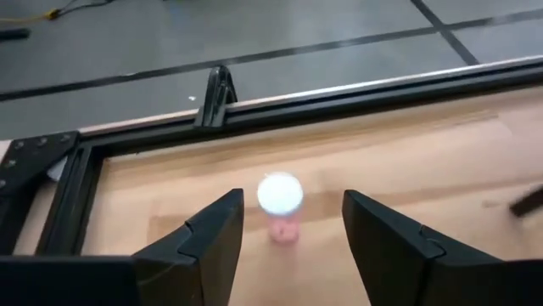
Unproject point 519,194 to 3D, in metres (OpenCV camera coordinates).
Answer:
(0.188, 0.030, 0.207)

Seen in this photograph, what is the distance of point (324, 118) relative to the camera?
25.9 cm

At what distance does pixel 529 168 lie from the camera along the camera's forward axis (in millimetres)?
219

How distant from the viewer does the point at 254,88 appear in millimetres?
1590

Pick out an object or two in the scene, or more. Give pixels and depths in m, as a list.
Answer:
- white cap (280, 204): 0.149 m
- black metal frame rail (340, 92): 0.262 m

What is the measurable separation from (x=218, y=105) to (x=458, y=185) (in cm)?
21.0

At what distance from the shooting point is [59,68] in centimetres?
179.8

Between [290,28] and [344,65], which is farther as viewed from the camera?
[290,28]

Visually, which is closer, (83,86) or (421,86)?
(421,86)

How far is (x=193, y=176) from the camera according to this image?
23.5 cm

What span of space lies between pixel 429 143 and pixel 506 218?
0.254 feet

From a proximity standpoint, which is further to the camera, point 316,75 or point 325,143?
point 316,75

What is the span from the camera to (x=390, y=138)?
245 mm

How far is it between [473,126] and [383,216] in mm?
230

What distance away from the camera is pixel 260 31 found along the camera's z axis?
194.4 centimetres

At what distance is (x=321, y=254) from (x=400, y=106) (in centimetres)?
16.3

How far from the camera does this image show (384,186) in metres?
0.218

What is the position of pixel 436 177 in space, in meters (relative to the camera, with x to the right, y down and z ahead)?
(0.132, 0.018, 0.220)
